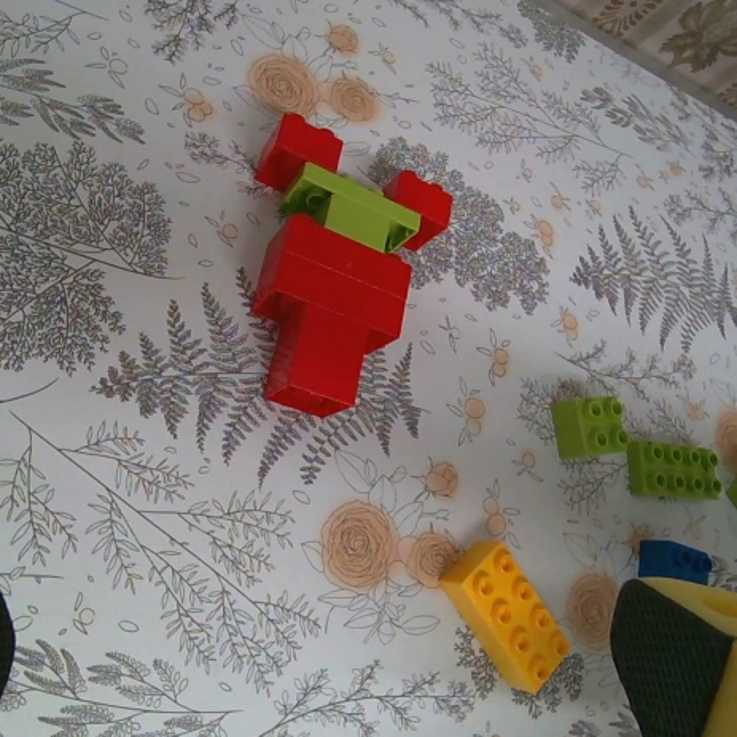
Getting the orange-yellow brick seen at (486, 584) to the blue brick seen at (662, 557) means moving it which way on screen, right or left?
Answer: right
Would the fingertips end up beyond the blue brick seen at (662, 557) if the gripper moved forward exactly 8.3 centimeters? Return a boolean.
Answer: false
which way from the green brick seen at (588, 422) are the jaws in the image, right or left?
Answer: left
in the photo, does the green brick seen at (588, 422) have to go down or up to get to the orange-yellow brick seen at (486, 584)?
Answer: down
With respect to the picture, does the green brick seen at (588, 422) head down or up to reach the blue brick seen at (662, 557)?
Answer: down
